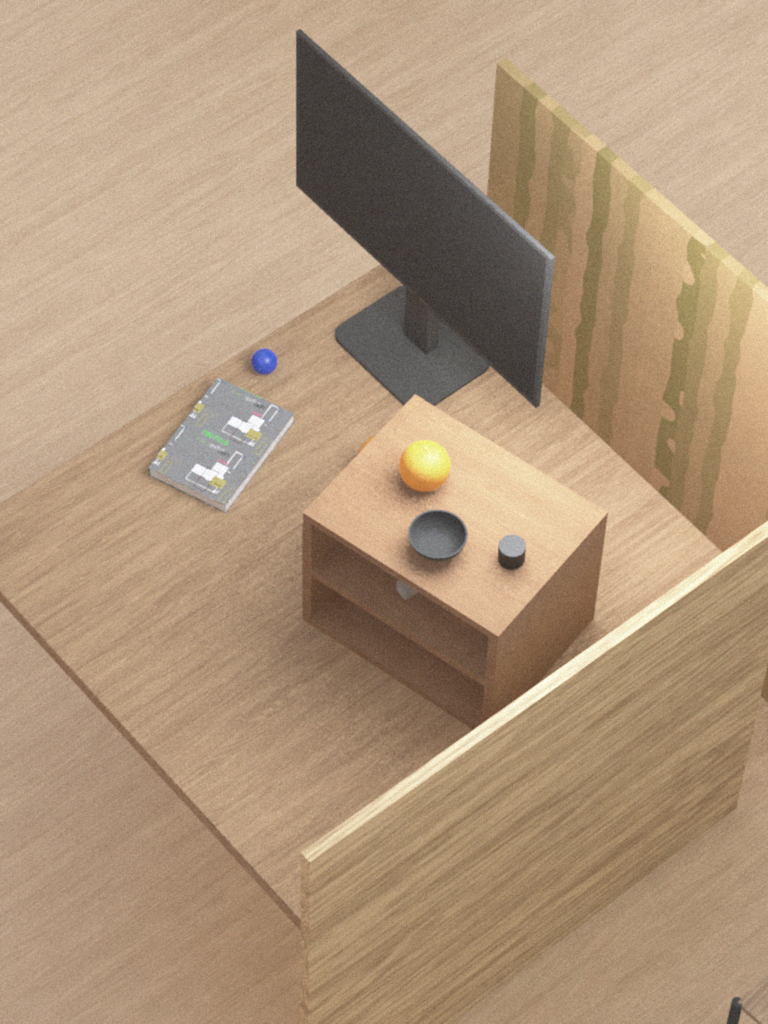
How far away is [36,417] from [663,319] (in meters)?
1.320

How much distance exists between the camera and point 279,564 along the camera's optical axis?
5.120m

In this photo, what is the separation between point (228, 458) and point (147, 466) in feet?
0.425

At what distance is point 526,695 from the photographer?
4.723 m

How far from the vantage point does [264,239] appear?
6325 mm

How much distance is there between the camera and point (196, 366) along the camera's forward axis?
614.5 cm

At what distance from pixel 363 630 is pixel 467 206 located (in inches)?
25.97

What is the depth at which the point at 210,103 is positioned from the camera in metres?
6.522

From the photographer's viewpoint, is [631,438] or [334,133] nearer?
[334,133]

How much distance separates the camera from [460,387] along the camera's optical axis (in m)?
5.319

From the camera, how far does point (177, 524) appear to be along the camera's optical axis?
16.927 feet

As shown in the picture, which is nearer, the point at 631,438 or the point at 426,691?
the point at 426,691

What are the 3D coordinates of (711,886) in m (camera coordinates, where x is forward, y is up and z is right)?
(5.538, -0.625, 0.546)

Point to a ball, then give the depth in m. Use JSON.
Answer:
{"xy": [264, 361], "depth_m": 5.299}

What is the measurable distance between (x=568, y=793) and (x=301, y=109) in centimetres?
114.7

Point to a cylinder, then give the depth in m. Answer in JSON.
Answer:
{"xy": [511, 552], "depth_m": 4.759}

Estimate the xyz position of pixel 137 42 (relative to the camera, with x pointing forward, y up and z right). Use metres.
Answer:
(6.611, 0.935, -0.491)

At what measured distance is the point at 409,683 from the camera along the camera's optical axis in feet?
16.352

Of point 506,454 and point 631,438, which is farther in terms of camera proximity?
point 631,438
